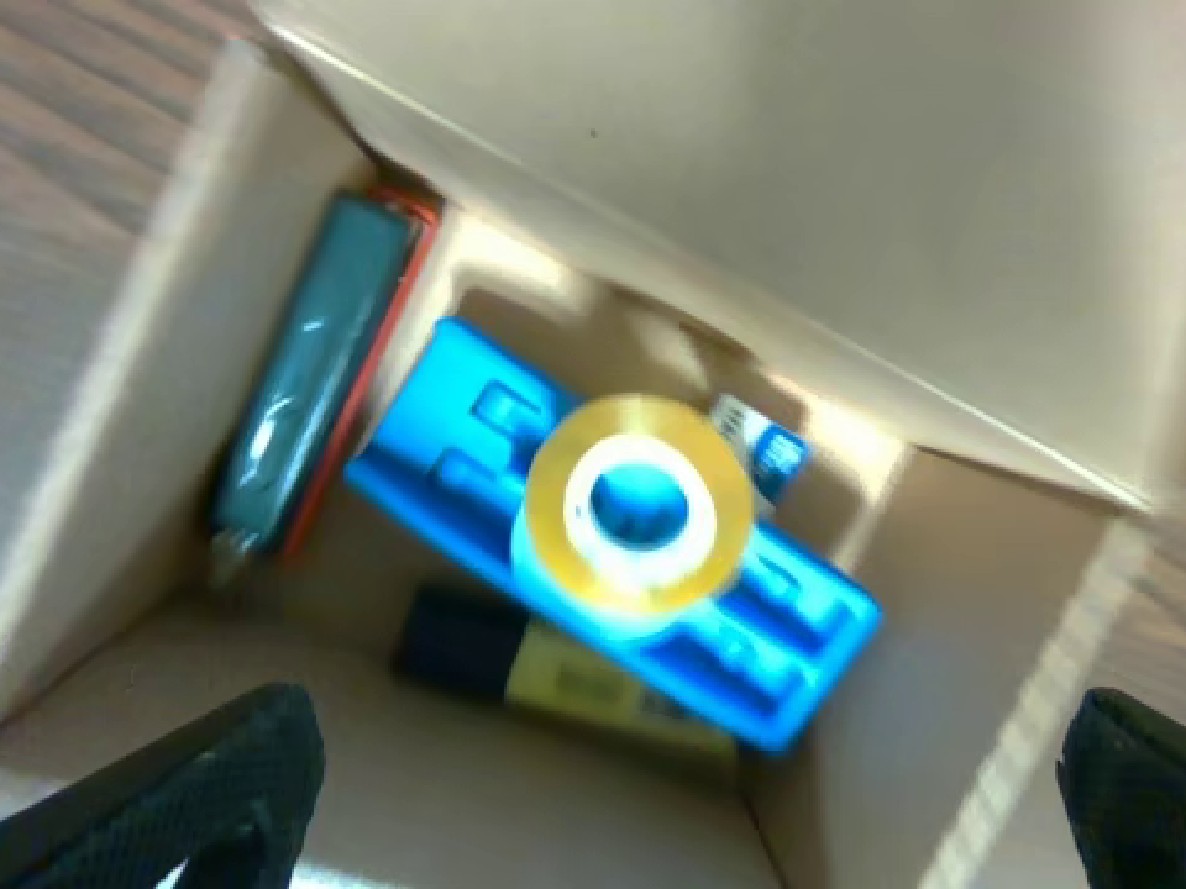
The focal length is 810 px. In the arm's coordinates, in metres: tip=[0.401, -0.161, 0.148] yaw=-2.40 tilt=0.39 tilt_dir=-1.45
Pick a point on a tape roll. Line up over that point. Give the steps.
Tape roll: pixel (638, 485)
Spot straight below the gripper: (582, 528)
Offset right in the image ≈ 0.015 m
Offset up in the image ≈ 0.009 m
Image right, in the arm's axes = (cos(yaw), sin(yaw)) = (cos(-2.40), sin(-2.40)) = (-0.737, -0.675)
Image up, in the arm's axes = (-sin(yaw), cos(yaw)) = (0.675, -0.737)
Move = offset right × image right + offset up × image up = 0.015 × (-0.737, -0.675) + 0.009 × (0.675, -0.737) = (-0.005, -0.017) m
New position = tip + move = (0.401, -0.161) + (-0.005, -0.017) = (0.396, -0.178) m
Length of the move = √((-0.005)² + (-0.017)²) = 0.018 m
Lined up before the move (within 0.02 m)? 0.018 < 0.02, so yes
